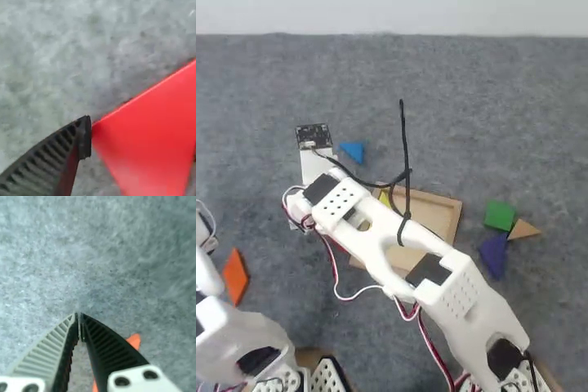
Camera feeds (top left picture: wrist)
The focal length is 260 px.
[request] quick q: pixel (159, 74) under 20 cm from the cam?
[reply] yes
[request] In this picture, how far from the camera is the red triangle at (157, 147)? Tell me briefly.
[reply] Around 11.3 cm.
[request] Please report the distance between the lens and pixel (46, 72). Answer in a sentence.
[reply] I'd estimate 12.8 cm.
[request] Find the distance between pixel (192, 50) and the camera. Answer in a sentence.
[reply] Its depth is about 11.0 cm.
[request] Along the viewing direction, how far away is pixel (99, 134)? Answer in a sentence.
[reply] I'd estimate 11.8 cm.
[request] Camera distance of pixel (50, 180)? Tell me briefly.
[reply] Somewhere near 9.0 cm.
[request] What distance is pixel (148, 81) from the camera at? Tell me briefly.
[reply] Approximately 11.7 cm.
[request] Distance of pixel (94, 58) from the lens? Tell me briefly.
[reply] Depth: 12.1 cm.
